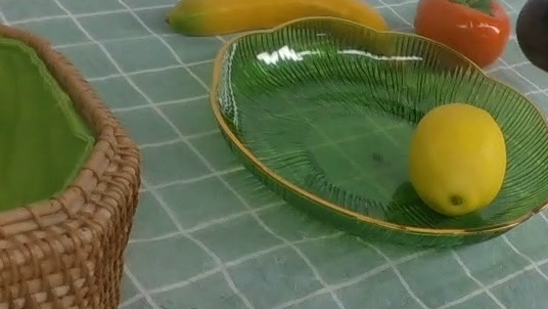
please estimate depth for point (400,285)
No need to be exact.
Answer:
53 centimeters
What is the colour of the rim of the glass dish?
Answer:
Gold
Of point (546,229) and the persimmon at (461,21), which sits deeper in the scene?
Answer:
the persimmon at (461,21)
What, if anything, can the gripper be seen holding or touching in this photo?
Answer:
No gripper can be clearly made out, although a dark rounded object is partly visible at the upper right edge, so whether anything is held cannot be determined.
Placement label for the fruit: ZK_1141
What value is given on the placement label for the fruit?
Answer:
The placement label for the fruit gives the value ZK_1141.
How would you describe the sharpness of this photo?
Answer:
The photo is slightly soft, with fine details somewhat blurred, but the main objects remain easy to recognise.
Next, the distance between point (546,229) and the persimmon at (461,21). No need to be exact.
Answer:
20 centimeters
What's the z-distance of point (387,6) from the camera? No need to be exact.
Answer:
84 centimeters
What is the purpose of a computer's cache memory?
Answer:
Cache memory stores frequently used data close to the processor so that it can be accessed more quickly.
